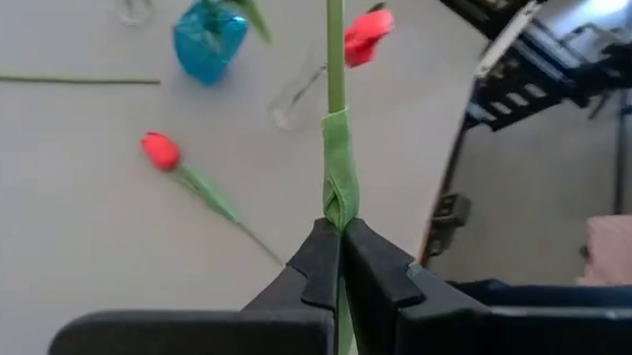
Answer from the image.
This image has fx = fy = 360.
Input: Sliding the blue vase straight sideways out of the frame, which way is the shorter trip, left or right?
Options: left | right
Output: left
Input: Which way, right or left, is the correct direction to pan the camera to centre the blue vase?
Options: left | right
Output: left
